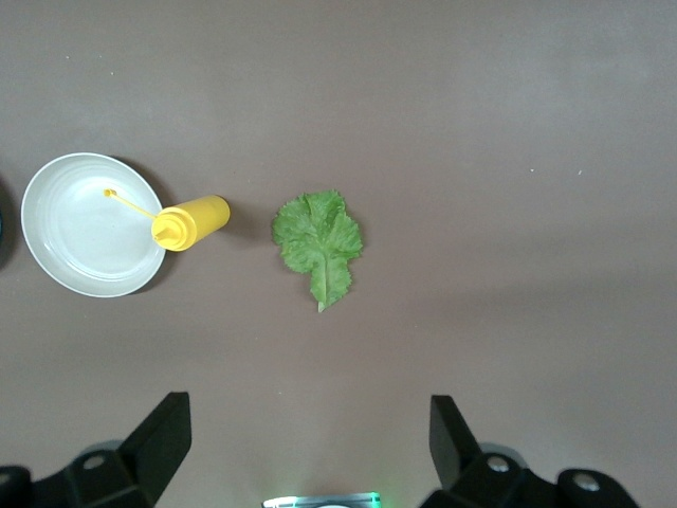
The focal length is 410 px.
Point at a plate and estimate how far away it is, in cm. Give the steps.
Position in the image: (95, 246)
Edge pixels: (93, 153), (93, 295)
Apparent span = 295 - 153 = 142 px
Real span ≈ 19.8 cm
Distance from the camera = focal length * real span / apparent span = 410 * 19.8 / 142 = 57.2 cm
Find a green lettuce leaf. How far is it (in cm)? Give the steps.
Position in the image: (315, 235)
Edge pixels: (296, 199), (347, 289)
Apparent span = sqrt((347 - 296)^2 + (289 - 199)^2) = 103 px
Real span ≈ 14.5 cm
Distance from the camera = focal length * real span / apparent span = 410 * 14.5 / 103 = 57.7 cm
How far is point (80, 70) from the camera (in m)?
0.529
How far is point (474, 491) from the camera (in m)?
0.093
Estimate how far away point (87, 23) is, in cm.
51.6
